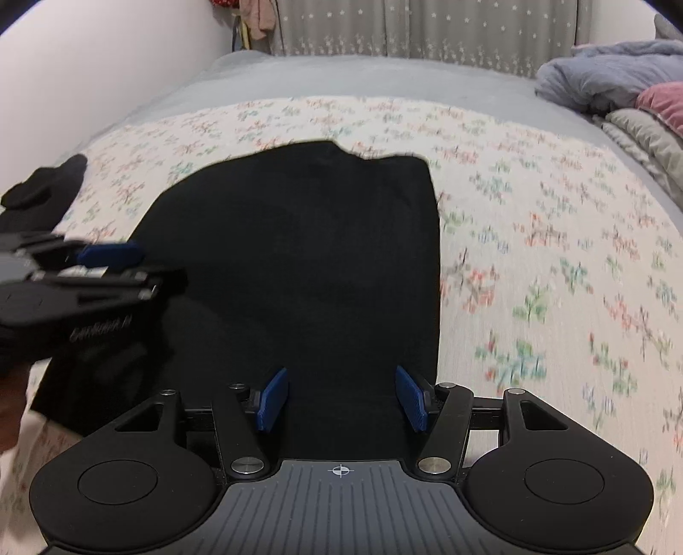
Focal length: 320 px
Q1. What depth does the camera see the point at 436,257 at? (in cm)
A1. 20.4 cm.

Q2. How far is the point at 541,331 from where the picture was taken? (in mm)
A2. 173 mm.

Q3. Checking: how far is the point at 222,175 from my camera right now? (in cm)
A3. 27.0 cm.

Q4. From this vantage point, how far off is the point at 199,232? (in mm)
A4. 218 mm.

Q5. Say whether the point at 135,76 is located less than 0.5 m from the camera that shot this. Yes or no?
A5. No.

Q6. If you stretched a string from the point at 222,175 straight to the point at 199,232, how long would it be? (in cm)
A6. 8.5 cm.

